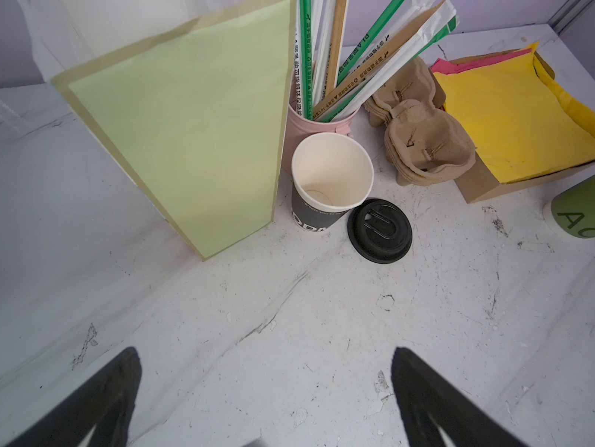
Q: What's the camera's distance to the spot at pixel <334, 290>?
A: About 340 mm
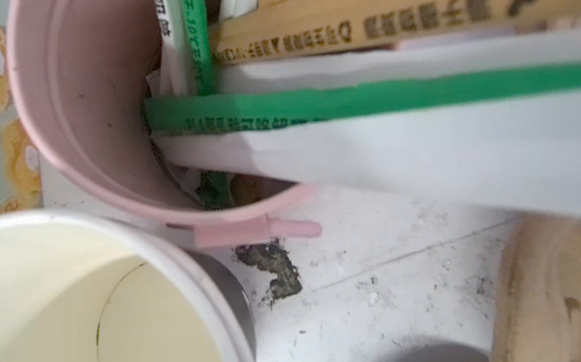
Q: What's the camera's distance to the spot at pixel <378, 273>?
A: About 218 mm
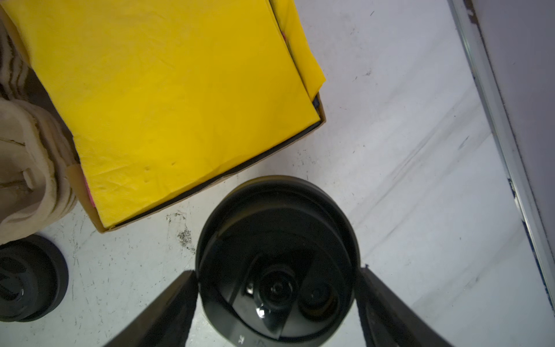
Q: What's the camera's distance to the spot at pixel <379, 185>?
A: About 211 mm
